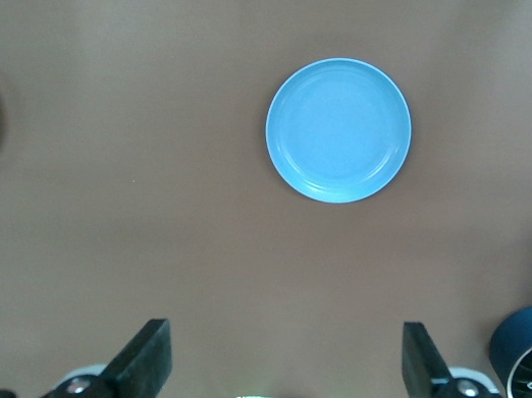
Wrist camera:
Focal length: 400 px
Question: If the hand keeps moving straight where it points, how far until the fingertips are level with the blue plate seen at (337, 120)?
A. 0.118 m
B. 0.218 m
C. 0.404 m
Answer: C.

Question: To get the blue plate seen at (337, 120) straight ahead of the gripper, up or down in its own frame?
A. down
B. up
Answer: B.

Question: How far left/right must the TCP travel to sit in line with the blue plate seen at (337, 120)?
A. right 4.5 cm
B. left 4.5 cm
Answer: A.

